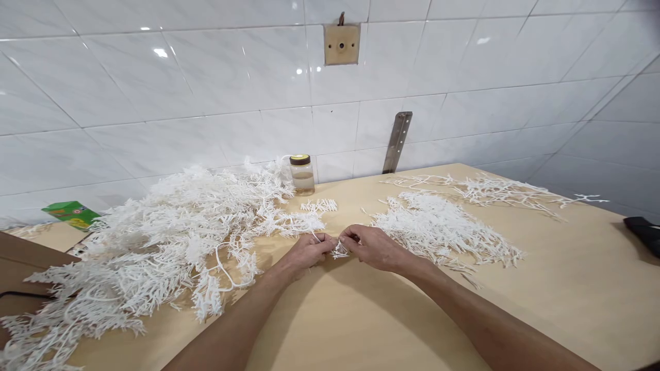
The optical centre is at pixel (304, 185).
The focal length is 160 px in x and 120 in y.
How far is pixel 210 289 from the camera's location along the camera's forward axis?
301 mm

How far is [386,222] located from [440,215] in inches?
5.25

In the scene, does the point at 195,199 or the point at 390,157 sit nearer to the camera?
the point at 195,199

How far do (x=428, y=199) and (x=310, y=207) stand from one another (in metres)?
0.346

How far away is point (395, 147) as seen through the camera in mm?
610

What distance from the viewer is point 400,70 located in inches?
17.49

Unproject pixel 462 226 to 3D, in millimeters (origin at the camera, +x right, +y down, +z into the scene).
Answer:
(369, 126, 382)

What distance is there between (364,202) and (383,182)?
16.4cm

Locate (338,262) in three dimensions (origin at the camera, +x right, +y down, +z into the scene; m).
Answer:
(0.070, 0.209, 0.335)

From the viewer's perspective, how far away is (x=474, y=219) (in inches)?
16.36

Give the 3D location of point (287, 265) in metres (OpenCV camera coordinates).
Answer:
(-0.029, 0.180, 0.278)

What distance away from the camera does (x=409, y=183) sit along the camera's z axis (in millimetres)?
602

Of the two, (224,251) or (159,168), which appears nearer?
(224,251)

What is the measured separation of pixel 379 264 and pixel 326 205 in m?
0.266

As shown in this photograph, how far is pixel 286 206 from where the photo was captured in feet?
1.768

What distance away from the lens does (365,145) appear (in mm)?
595

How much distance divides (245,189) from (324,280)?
35.3 cm

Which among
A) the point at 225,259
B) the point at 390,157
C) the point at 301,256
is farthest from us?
the point at 390,157

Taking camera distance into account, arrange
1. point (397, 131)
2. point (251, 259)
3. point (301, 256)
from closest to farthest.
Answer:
1. point (301, 256)
2. point (251, 259)
3. point (397, 131)

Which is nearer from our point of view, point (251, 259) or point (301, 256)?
point (301, 256)

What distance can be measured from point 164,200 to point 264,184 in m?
0.260

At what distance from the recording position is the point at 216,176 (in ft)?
1.587

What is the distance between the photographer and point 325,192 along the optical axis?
0.602m
